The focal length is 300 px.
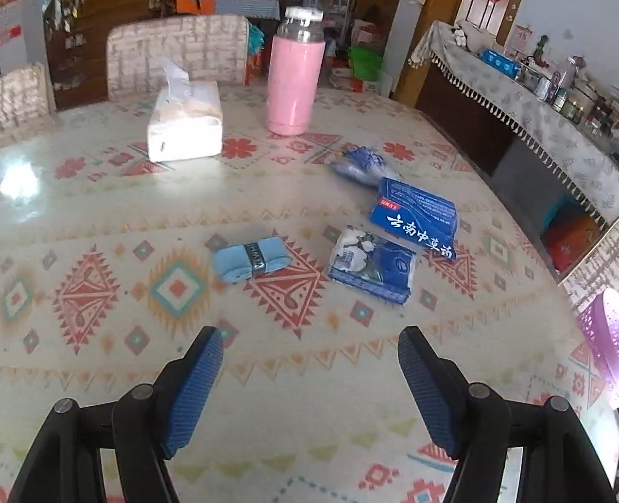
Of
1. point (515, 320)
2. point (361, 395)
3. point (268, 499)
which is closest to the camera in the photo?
point (268, 499)

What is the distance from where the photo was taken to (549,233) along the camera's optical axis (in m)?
1.088

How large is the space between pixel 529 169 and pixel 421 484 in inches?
73.45

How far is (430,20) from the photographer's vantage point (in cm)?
180.0

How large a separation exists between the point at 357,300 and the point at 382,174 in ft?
0.534

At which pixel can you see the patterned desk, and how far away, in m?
[71,201], 0.271 m

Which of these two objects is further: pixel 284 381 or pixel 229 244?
pixel 229 244

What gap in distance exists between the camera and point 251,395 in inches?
7.50

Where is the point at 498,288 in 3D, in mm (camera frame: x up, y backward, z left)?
(-42, -293, -217)

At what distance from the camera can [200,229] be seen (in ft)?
0.910

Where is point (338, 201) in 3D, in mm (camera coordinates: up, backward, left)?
(57, -336, -33)

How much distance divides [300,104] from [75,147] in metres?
0.356

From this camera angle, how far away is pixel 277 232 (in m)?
0.291

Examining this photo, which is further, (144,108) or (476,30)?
(476,30)

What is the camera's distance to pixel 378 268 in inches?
9.77

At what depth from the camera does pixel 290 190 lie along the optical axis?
0.335m

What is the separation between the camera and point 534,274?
1.052ft

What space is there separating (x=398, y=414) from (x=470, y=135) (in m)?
1.556
